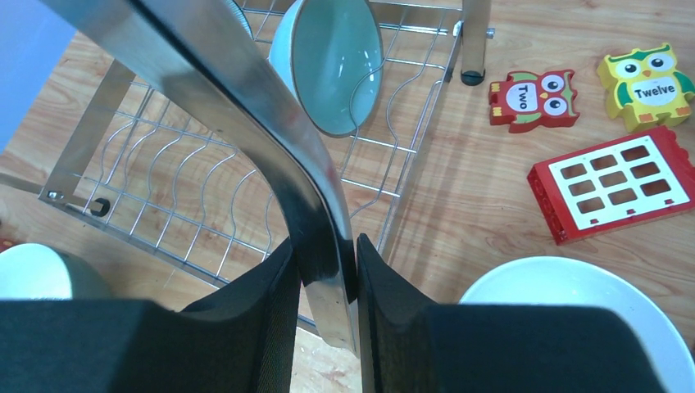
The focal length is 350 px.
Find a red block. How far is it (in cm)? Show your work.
Location: (616, 184)
Opposite edges: (602, 144), (627, 225)
Span in the image = √((627 − 602)² + (225 − 144)²) = 85 px
Physical span ≈ 6.3 cm
Distance = focal length × physical span ÷ span in the image = 350 × 6.3 ÷ 85 = 25.9 cm
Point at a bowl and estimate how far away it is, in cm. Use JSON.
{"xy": [326, 56], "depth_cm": 29.1}
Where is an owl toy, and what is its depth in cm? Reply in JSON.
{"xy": [532, 98], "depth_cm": 31.0}
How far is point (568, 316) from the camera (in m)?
0.033
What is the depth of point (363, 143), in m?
0.363
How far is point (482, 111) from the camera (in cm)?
33.8
